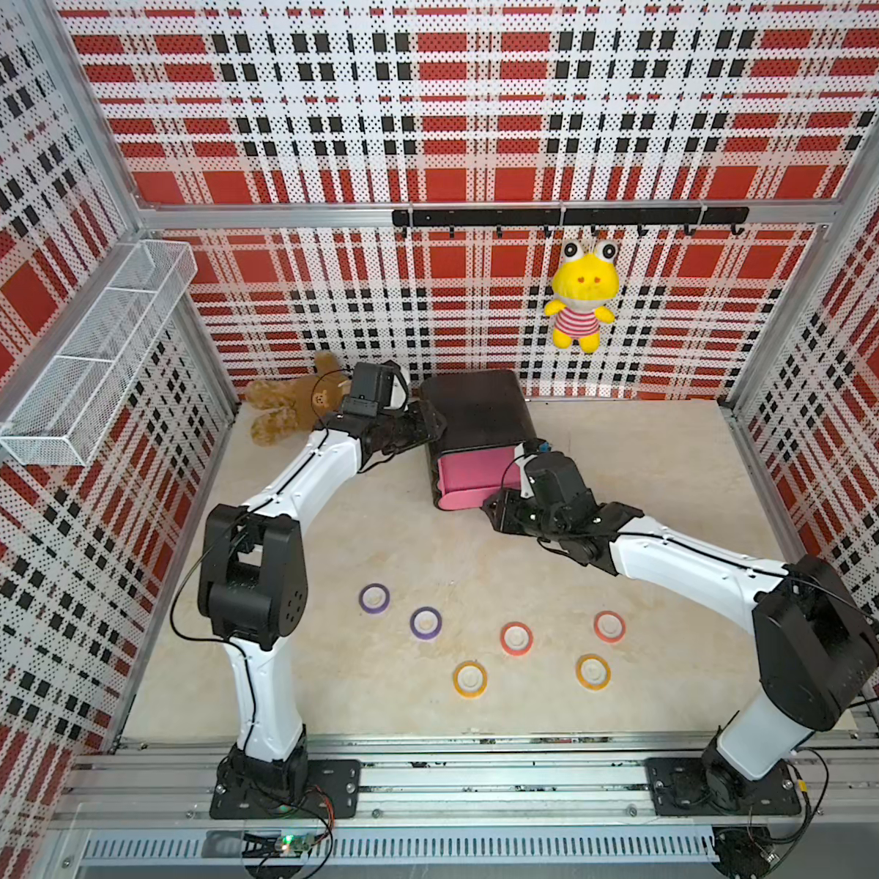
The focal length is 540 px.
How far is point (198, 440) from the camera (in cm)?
116.8
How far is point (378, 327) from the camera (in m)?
1.147
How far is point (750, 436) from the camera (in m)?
1.231
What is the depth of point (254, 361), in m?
1.211
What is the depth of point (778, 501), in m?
1.125
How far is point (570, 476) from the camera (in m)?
0.680
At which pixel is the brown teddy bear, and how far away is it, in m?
(287, 408), 1.145 m
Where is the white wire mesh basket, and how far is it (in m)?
(152, 276), 0.914 m
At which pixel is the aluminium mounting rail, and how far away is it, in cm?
(602, 785), 76.2 cm
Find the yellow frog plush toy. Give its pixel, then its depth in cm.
(585, 280), 93.4 cm
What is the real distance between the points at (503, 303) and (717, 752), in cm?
84.1
